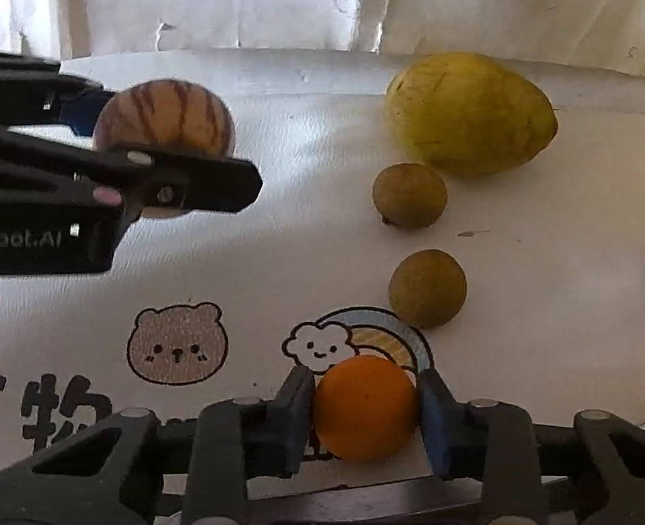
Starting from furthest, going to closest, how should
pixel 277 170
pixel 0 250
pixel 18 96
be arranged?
1. pixel 277 170
2. pixel 18 96
3. pixel 0 250

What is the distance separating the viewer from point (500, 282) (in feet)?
0.636

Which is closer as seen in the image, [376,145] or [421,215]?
[421,215]

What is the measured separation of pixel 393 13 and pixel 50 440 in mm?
220

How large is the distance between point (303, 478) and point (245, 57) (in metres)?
0.188

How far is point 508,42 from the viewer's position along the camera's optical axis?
0.213 m

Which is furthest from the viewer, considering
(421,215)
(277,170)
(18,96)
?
(277,170)

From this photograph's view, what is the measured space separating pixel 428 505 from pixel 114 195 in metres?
0.120

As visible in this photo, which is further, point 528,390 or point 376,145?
point 376,145

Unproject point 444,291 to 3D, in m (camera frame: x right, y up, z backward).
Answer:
(0.041, -0.010, -0.170)

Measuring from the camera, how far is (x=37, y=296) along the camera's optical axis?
7.57 inches

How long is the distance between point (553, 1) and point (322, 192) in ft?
0.454

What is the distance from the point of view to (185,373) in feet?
0.577

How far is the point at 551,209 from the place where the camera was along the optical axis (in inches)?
8.36

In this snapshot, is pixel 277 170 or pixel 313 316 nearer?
pixel 313 316

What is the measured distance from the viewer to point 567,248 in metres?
0.201

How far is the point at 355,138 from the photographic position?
232 millimetres

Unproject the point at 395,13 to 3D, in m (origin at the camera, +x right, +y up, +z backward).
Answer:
(0.030, 0.107, -0.201)

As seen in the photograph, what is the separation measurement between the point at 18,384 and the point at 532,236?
0.221 m

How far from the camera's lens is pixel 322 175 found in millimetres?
222

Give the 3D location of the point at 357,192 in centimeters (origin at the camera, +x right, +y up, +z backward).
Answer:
(1.5, 3.0, -21.7)

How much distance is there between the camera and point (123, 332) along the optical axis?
0.184m

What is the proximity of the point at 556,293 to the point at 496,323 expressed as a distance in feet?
0.100
